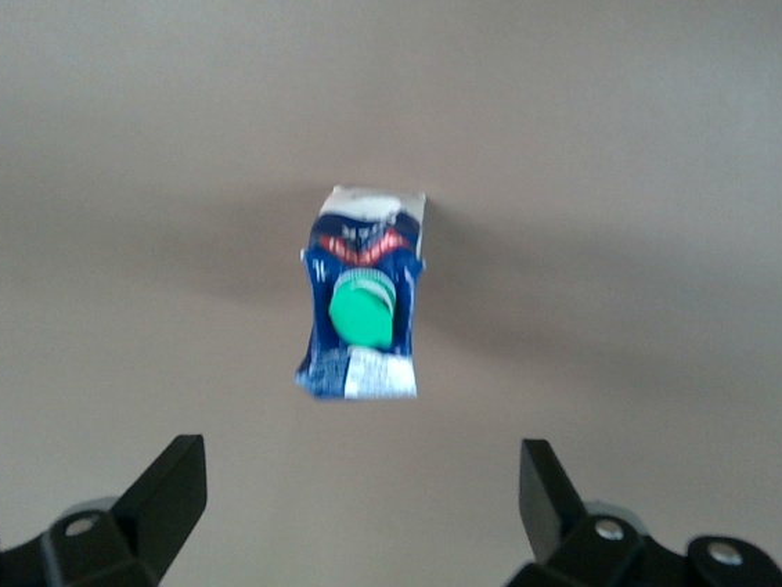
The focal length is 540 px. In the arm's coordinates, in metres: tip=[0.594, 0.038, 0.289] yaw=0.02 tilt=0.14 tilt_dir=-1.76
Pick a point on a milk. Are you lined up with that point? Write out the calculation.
Milk: at (361, 295)
Spot straight below the gripper: (383, 337)
Gap right in the picture ~ -0.010 m
Gap up in the picture ~ 0.020 m
Picture right, in the arm's axes = (cos(yaw), sin(yaw)) = (cos(0.02), sin(0.02)) = (1.000, 0.020)
Picture up, in the arm's axes = (-sin(yaw), cos(yaw)) = (-0.020, 1.000)
Move = gap right * picture right + gap up * picture up = -0.010 * (1.000, 0.020) + 0.020 * (-0.020, 1.000) = (-0.010, 0.020) m
New position = tip + move = (0.594, 0.038) + (-0.010, 0.020) = (0.584, 0.058) m
Distance to move = sqrt((-0.010)**2 + 0.020**2) = 0.022 m
Lined up (within 0.02 m)? 0.022 >= 0.02, so no
